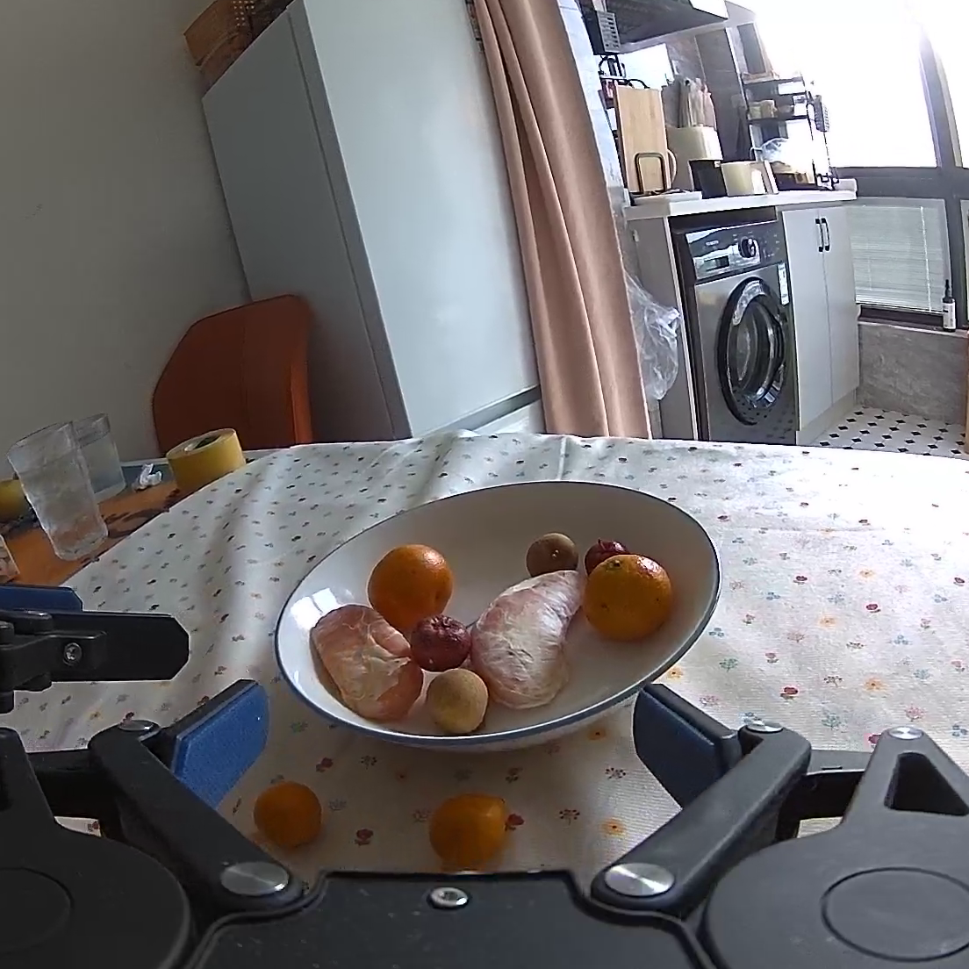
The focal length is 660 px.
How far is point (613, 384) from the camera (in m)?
1.341
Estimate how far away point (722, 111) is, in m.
2.179
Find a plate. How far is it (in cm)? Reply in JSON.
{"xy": [679, 525], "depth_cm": 31.1}
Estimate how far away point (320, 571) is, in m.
0.349
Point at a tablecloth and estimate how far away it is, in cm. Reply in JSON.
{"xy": [868, 569], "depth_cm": 29.0}
